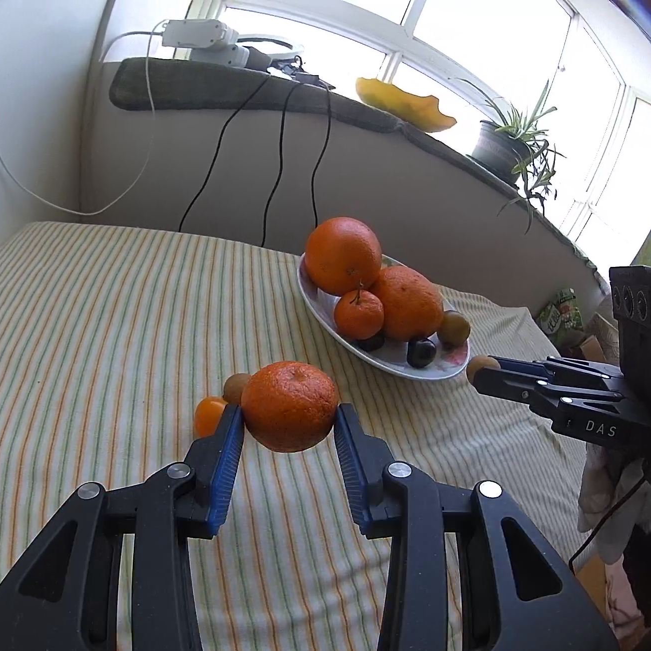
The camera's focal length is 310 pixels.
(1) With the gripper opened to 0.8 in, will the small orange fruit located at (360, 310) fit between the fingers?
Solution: No.
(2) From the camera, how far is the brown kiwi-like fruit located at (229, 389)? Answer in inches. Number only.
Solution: 6.7
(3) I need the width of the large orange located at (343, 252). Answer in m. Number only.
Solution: 0.063
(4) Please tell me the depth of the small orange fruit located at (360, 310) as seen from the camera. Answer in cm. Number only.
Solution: 21.4
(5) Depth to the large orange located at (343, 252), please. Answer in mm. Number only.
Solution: 219
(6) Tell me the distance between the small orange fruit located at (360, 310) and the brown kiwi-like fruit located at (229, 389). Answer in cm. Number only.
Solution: 10.6
